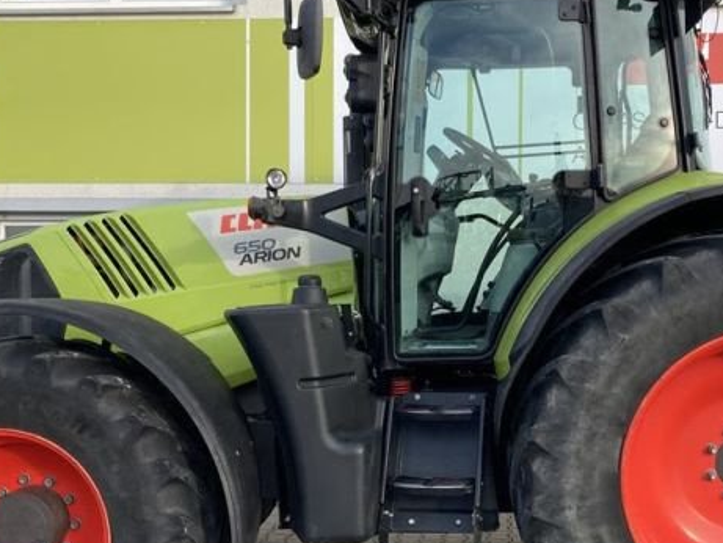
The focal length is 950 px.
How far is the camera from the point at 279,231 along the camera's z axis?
11.7ft

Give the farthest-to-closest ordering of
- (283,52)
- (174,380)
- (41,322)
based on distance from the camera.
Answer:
(283,52) → (41,322) → (174,380)

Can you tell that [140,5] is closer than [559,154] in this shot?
No

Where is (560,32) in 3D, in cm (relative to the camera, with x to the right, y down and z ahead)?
(67, -80, 316)

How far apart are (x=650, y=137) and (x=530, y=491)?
4.34 feet

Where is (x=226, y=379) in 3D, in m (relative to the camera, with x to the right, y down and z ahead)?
(-0.47, 0.38, 3.33)

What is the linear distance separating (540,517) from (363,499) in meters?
0.58

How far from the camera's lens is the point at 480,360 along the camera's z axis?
10.3 ft

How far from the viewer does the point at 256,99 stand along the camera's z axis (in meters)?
6.23

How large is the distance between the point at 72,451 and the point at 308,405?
0.70 metres

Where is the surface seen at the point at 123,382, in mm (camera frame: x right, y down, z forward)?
(-723, 338, 2937)

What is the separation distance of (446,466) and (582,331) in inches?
25.9

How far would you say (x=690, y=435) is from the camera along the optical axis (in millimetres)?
2858

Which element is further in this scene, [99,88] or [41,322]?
[99,88]

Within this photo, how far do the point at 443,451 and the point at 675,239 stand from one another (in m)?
1.00

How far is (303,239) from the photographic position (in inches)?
141

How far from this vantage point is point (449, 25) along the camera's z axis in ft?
10.5

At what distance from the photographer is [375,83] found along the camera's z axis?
329cm

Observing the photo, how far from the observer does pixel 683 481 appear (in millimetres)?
2858

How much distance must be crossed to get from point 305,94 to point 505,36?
3147 millimetres

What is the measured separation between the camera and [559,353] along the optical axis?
276 centimetres

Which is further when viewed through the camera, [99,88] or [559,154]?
[99,88]

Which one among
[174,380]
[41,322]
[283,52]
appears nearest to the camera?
[174,380]
